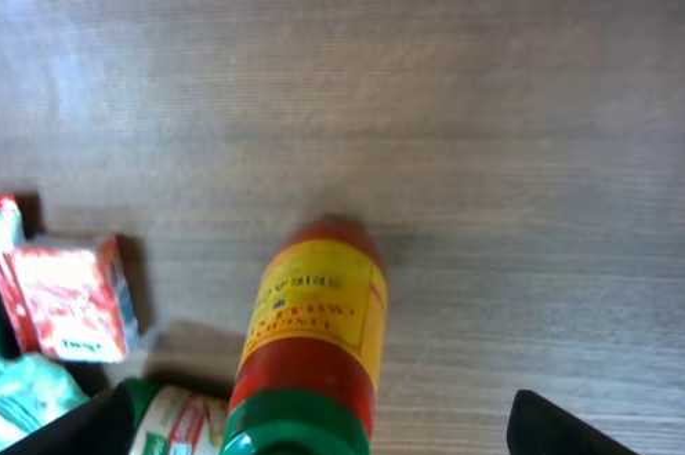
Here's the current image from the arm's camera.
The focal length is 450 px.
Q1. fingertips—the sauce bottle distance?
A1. Roughly 25 mm

